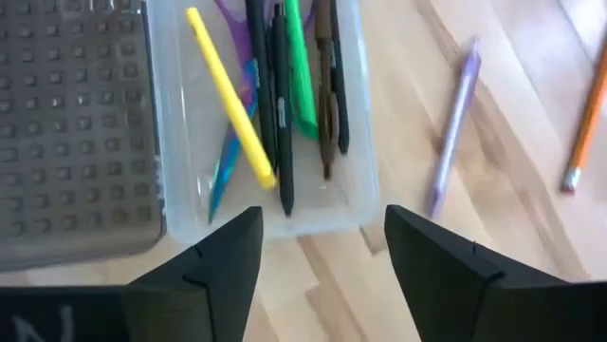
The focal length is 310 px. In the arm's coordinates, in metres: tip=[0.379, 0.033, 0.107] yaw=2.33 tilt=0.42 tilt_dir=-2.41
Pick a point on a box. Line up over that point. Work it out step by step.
Box: pixel (330, 204)
Going straight down, the gripper lands at: (314, 206)
Offset right in the image ≈ 0.012 m
Offset up in the image ≈ 0.001 m
Image right, in the arm's axes = (cos(yaw), sin(yaw)) = (cos(2.33), sin(2.33)) = (-0.688, 0.725)
Image up, in the arm's axes = (-sin(yaw), cos(yaw)) = (-0.725, -0.688)
Move = offset right × image right + offset up × image up = 0.012 × (-0.688, 0.725) + 0.001 × (-0.725, -0.688) = (-0.009, 0.008) m
Goal = tip + move = (0.379, 0.033) + (-0.009, 0.008) = (0.370, 0.041) m
Length of the move = √((-0.009)² + 0.008²) = 0.012 m
Lined up to begin with (within 0.02 m)? 0.012 < 0.02, so yes
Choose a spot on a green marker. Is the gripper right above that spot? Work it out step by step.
Green marker: pixel (301, 76)
Going straight down, the gripper lands at: (314, 206)
Offset right in the image ≈ -0.010 m
Offset up in the image ≈ 0.091 m
Image right, in the arm's axes = (cos(yaw), sin(yaw)) = (cos(2.33), sin(2.33)) = (-0.688, 0.725)
Image up, in the arm's axes = (-sin(yaw), cos(yaw)) = (-0.725, -0.688)
Move = offset right × image right + offset up × image up = -0.010 × (-0.688, 0.725) + 0.091 × (-0.725, -0.688) = (-0.059, -0.070) m
Goal = tip + move = (0.379, 0.033) + (-0.059, -0.070) = (0.320, -0.037) m
Length of the move = √((-0.059)² + (-0.070)²) = 0.092 m
Lined up (within 0.02 m)? 0.092 ≥ 0.02, so no
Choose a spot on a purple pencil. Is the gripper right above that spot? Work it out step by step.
Purple pencil: pixel (452, 123)
Going straight down, the gripper lands at: (314, 206)
Offset right in the image ≈ 0.107 m
Offset up in the image ≈ 0.063 m
Image right, in the arm's axes = (cos(yaw), sin(yaw)) = (cos(2.33), sin(2.33)) = (-0.688, 0.725)
Image up, in the arm's axes = (-sin(yaw), cos(yaw)) = (-0.725, -0.688)
Move = offset right × image right + offset up × image up = 0.107 × (-0.688, 0.725) + 0.063 × (-0.725, -0.688) = (-0.119, 0.034) m
Goal = tip + move = (0.379, 0.033) + (-0.119, 0.034) = (0.260, 0.067) m
Length of the move = √((-0.119)² + 0.034²) = 0.124 m
Lined up (within 0.02 m)? 0.124 ≥ 0.02, so no
